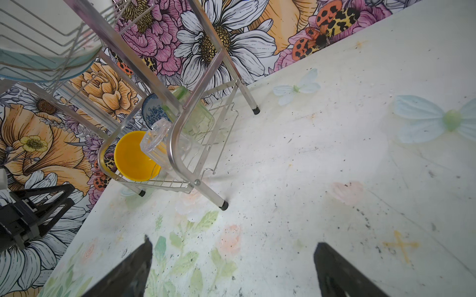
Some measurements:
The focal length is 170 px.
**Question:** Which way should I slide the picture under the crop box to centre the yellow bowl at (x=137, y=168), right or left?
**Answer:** Right.

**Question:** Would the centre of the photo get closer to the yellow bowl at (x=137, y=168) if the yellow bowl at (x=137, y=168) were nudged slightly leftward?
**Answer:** No.

